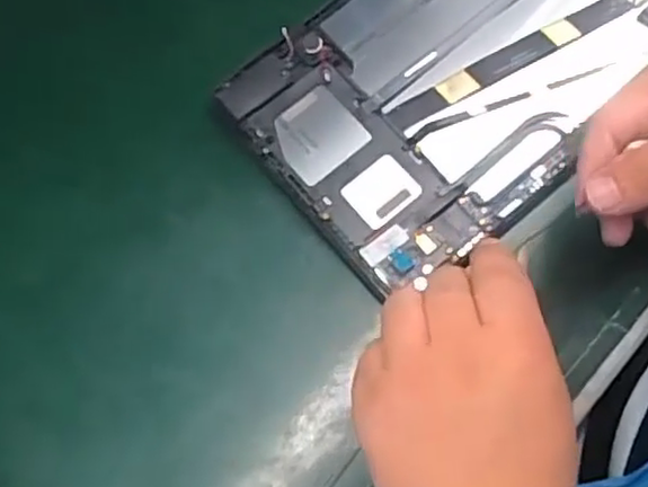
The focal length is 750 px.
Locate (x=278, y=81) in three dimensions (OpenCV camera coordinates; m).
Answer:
(-0.022, -0.083, 0.385)

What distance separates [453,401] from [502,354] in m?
0.023

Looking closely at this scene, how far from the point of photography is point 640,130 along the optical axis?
11.47 inches

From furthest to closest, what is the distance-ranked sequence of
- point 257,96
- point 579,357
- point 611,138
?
1. point 257,96
2. point 579,357
3. point 611,138

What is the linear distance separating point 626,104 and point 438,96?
106 mm

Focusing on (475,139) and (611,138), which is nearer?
(611,138)

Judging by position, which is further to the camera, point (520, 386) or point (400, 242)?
point (400, 242)

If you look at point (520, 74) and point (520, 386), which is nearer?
point (520, 386)

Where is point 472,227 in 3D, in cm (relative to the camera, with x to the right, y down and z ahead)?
(7.3, -0.8, 35.6)

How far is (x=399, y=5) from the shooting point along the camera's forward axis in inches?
15.47

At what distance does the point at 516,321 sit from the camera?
248mm

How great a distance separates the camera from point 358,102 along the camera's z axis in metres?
0.381

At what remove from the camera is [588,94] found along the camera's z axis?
370 mm

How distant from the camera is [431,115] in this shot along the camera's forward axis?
0.372 m

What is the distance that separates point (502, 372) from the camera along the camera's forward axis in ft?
0.796

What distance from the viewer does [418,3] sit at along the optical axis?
39.3cm

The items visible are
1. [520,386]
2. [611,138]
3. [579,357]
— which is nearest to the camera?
[520,386]

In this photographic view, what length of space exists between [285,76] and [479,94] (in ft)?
0.328

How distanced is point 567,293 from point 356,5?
18.5 cm

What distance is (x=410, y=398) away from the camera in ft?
0.812

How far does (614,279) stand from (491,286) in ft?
0.419

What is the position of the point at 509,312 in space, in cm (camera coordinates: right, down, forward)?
(6.4, 2.4, 25.1)

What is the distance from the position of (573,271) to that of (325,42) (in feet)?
0.570
